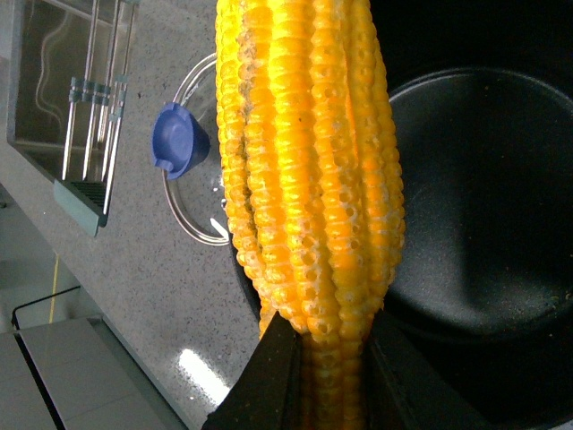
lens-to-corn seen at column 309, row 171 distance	3.1 in.
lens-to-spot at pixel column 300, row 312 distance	3.1 in.
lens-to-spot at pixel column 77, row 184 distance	21.9 in.
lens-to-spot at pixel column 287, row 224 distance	3.1 in.
